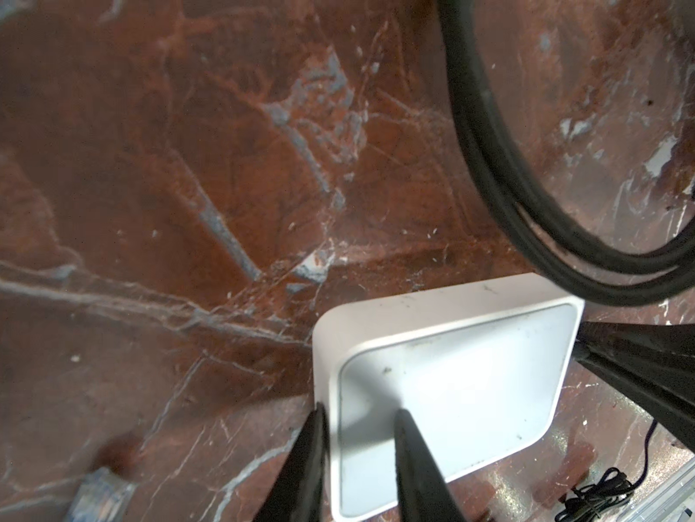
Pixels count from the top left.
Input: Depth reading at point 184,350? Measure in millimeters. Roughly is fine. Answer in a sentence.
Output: I'd say 89 millimeters.
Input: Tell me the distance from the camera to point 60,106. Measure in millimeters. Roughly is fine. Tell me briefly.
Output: Around 65 millimeters.
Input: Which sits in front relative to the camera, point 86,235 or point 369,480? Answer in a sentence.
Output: It's point 86,235.
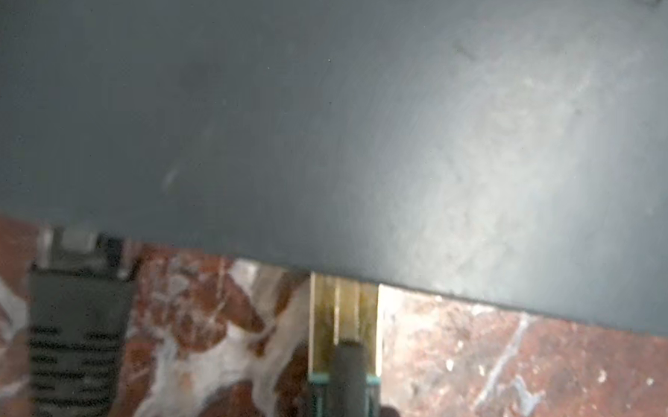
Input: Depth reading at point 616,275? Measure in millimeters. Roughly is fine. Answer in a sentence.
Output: I'd say 82 millimeters.
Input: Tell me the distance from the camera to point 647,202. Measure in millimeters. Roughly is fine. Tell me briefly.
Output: Around 81 millimeters.
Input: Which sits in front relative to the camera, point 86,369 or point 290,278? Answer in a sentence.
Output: It's point 86,369.
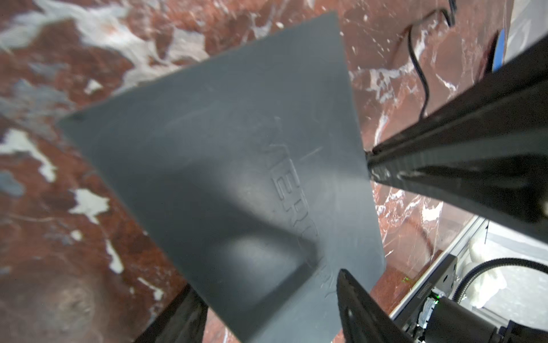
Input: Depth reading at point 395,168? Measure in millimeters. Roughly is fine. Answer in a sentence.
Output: I'd say 102 millimeters.
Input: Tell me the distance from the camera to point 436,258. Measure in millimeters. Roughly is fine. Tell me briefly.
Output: Around 287 millimeters.
